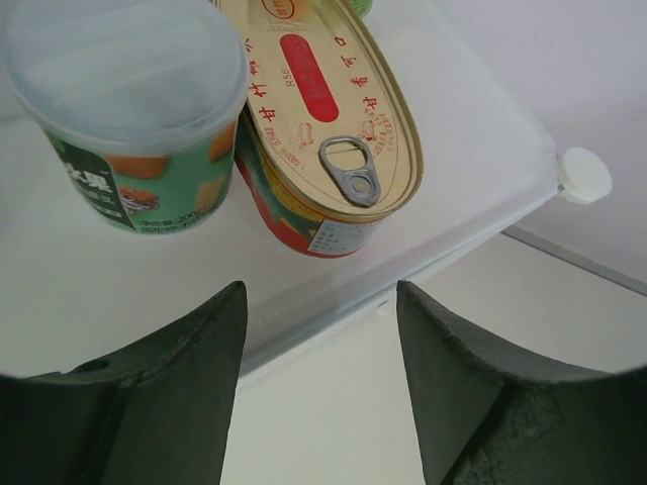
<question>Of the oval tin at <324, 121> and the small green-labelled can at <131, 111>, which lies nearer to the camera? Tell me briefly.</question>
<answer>The nearer one is the small green-labelled can.</answer>
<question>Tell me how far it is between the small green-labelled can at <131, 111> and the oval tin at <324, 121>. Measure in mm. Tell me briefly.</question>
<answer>Around 74 millimeters.</answer>
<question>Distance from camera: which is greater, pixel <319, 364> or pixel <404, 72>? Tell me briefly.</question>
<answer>Pixel <319, 364>, by depth.</answer>
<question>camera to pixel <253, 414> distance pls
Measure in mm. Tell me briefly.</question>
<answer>Approximately 423 millimeters.</answer>
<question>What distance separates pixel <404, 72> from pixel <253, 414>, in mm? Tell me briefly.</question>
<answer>Somewhere around 365 millimeters.</answer>
